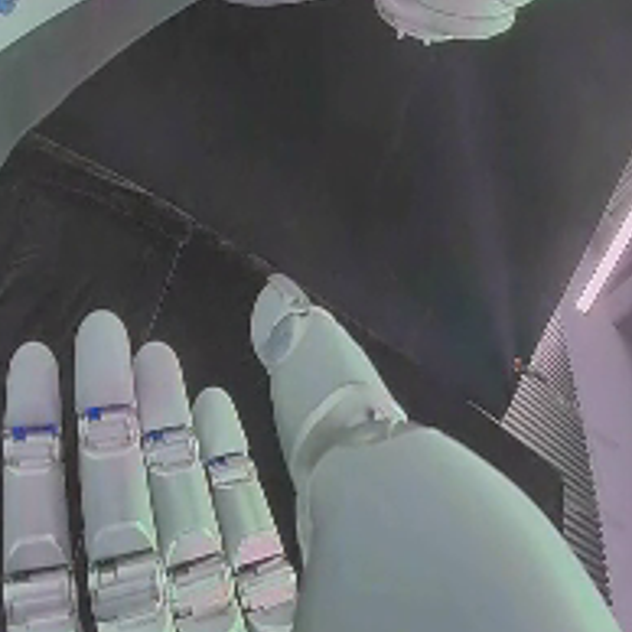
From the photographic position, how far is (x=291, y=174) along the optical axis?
970 mm

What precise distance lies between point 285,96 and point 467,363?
0.733 meters

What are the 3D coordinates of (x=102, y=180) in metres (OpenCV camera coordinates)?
(-0.440, -0.244, 0.881)

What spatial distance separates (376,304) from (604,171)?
30.04 inches

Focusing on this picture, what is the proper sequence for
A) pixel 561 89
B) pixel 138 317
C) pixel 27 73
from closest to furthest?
pixel 27 73
pixel 138 317
pixel 561 89

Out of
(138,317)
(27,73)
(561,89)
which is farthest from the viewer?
(561,89)

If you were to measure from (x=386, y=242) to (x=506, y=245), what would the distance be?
0.346m

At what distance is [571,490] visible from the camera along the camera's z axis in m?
1.378

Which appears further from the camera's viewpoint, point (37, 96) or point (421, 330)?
point (421, 330)

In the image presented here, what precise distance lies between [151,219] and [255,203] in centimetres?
22.2

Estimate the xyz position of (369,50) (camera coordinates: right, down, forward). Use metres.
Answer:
(0.105, -0.470, 0.930)

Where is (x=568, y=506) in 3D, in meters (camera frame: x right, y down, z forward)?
(0.893, 0.497, 1.319)

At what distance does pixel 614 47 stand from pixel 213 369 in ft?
4.040

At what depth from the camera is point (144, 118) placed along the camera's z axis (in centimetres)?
88.0

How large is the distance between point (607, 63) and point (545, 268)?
0.513 meters

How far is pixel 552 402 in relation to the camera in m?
1.610

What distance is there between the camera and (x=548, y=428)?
4.900ft

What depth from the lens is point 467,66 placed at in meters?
0.977

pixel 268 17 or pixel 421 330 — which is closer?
pixel 268 17

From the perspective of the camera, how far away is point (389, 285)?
1.084m

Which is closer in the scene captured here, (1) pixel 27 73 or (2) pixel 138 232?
(1) pixel 27 73

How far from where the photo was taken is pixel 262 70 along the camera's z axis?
903 mm

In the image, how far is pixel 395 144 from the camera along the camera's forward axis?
100.1 cm
